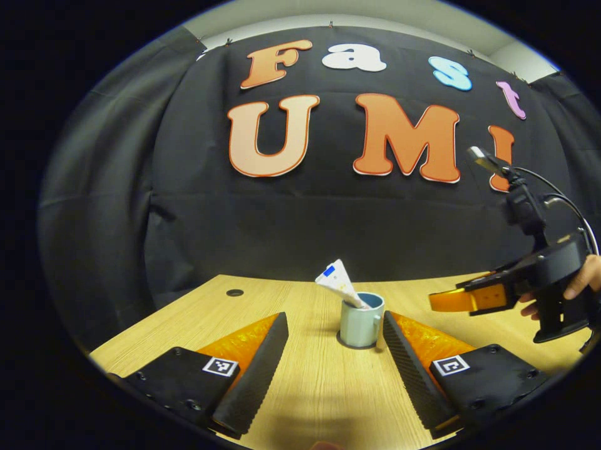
Operator: What's the depth to the black cloth wall near (x=323, y=212)?
Robot: 58.7 cm
Operator: Guess how far the point at (x=407, y=324) is from the lens.
Robot: 10.4 cm
Operator: I'd like the distance from the camera to the point at (x=205, y=265).
Robot: 73.1 cm
Operator: For this image, determine the depth of the point at (x=223, y=245).
Robot: 69.0 cm
Operator: Work out how far the point at (x=237, y=232) is from the camera's viewpoint.
Robot: 66.4 cm
Operator: What is the distance between the camera and the point at (x=325, y=180)?
Robot: 56.5 cm
Operator: What distance is there between the black cloth wall near (x=323, y=212) and the point at (x=237, y=232)?
Robot: 30.2 cm
Operator: distance from camera to the point at (x=198, y=152)?
Robot: 63.4 cm
